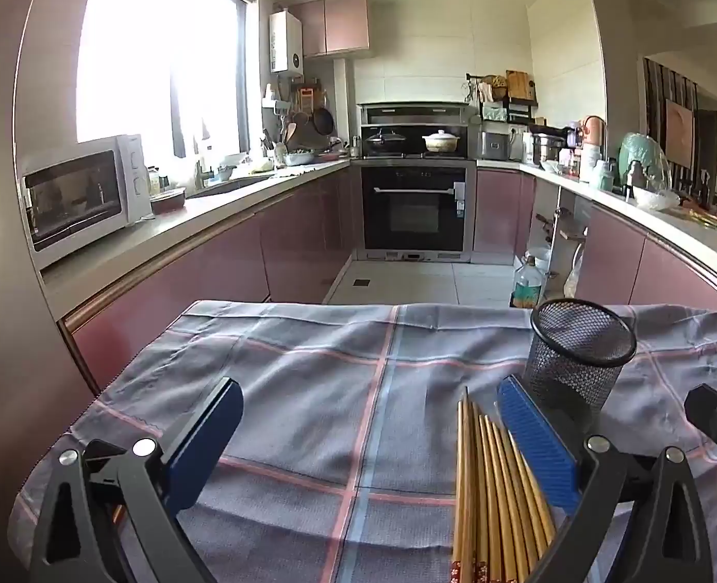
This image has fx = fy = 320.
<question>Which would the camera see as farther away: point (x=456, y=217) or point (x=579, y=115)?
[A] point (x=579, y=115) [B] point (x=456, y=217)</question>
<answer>B</answer>
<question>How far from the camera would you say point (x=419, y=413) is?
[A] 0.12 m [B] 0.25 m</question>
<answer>B</answer>
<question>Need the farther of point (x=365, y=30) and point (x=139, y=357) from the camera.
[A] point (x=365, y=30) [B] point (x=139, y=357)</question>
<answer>A</answer>
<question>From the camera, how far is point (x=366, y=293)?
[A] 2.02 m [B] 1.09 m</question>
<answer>A</answer>
